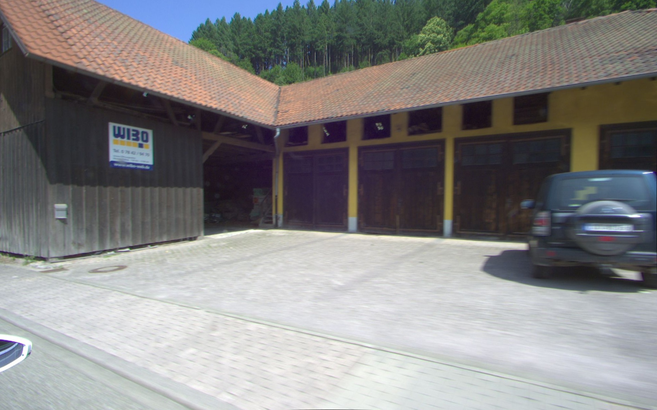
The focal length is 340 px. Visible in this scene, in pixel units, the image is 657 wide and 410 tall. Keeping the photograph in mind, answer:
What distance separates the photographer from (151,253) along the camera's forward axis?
10075 millimetres

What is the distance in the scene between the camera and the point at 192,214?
12185mm

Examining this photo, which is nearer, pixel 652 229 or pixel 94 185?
pixel 652 229

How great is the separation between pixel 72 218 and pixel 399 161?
1065 cm

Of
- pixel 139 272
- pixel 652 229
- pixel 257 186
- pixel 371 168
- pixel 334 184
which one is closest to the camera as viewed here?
pixel 652 229

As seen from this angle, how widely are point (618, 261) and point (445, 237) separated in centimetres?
727

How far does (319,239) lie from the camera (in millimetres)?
12432

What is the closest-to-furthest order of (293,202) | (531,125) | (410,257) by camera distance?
(410,257) → (531,125) → (293,202)

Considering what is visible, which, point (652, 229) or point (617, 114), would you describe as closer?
point (652, 229)

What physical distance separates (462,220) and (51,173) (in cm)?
1237

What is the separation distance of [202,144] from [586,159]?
12768 mm

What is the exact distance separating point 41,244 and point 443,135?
1268 centimetres

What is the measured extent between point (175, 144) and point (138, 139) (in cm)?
125

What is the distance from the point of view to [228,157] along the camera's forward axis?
713 inches

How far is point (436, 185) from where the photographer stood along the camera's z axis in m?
12.4

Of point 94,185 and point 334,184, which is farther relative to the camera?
point 334,184

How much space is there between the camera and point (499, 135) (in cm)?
1130

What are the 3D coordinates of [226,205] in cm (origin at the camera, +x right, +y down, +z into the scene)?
(-666, -35, 2183)

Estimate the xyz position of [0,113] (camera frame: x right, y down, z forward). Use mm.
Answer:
(-10048, -2894, 10295)

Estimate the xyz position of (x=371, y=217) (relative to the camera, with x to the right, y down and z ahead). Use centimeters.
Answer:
(174, 24, 1379)

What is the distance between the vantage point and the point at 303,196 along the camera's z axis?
15546mm

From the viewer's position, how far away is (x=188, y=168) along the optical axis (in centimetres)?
1200

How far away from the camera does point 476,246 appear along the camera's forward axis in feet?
34.1
